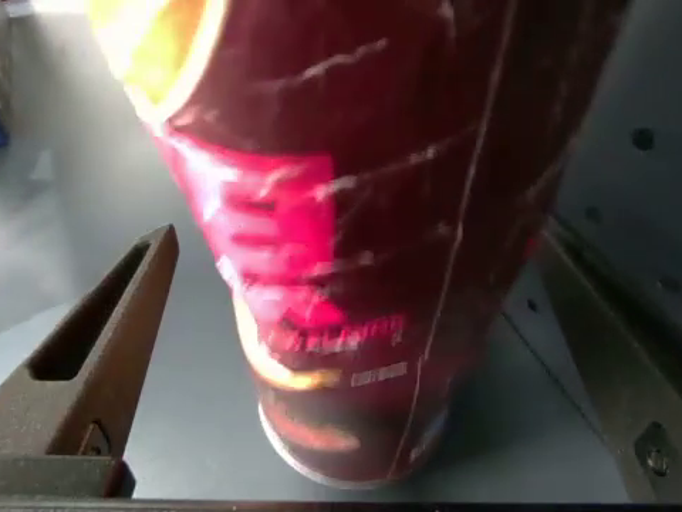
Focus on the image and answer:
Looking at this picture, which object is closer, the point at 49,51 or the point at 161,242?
the point at 161,242

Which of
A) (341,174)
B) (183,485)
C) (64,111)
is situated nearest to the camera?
(341,174)

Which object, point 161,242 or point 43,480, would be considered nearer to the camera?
point 43,480

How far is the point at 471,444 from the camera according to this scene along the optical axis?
0.541 ft

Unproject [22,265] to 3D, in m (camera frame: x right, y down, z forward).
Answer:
(-0.144, 0.004, 0.204)

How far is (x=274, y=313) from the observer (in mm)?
82

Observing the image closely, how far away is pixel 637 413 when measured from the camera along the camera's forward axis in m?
0.082

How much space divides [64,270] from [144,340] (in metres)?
0.134

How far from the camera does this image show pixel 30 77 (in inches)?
11.93

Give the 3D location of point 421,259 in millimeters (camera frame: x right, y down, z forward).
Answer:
(12, 1, 70)

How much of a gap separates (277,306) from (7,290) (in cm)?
17.8

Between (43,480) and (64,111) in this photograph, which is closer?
(43,480)

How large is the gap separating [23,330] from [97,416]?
5.65 inches

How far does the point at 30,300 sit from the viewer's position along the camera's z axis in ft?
0.635

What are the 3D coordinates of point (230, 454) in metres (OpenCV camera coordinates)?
(-0.039, 0.070, 0.163)

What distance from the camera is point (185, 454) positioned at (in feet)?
0.532

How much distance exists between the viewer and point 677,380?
2.95 inches

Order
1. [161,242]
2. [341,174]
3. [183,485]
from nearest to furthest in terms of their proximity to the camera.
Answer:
[341,174] → [161,242] → [183,485]

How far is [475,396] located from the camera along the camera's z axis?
0.174m

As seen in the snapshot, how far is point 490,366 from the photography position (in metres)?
0.179

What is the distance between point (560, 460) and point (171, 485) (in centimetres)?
13.1

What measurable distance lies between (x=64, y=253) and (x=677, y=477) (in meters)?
0.226

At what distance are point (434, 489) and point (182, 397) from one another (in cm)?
9.7
